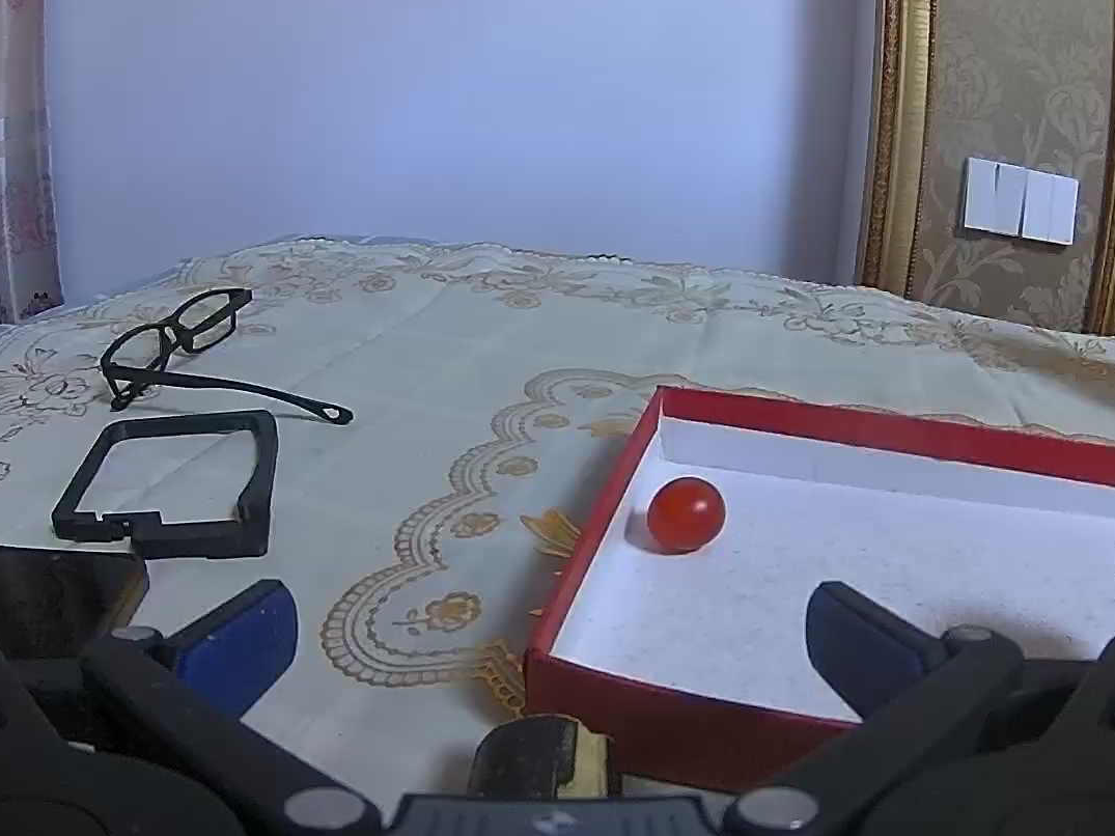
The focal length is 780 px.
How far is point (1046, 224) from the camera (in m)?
0.83
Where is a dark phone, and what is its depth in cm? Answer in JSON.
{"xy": [35, 602], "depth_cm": 20.6}
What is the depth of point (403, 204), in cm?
101.3
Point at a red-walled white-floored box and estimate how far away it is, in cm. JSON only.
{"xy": [951, 522], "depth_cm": 28.9}
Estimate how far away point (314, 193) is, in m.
1.02
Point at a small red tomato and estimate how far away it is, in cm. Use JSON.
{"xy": [687, 512], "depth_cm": 26.6}
